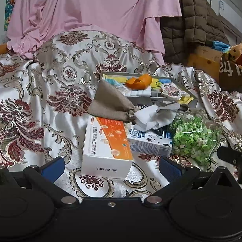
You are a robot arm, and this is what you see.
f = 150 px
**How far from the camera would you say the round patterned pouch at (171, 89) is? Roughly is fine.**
roughly 45 centimetres

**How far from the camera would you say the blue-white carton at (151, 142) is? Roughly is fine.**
roughly 30 centimetres

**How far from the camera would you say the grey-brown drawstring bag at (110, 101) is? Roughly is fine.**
roughly 39 centimetres

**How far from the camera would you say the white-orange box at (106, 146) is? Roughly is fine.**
roughly 23 centimetres

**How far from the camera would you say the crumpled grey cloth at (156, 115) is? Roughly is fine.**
roughly 32 centimetres

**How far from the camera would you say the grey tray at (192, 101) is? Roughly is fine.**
roughly 46 centimetres

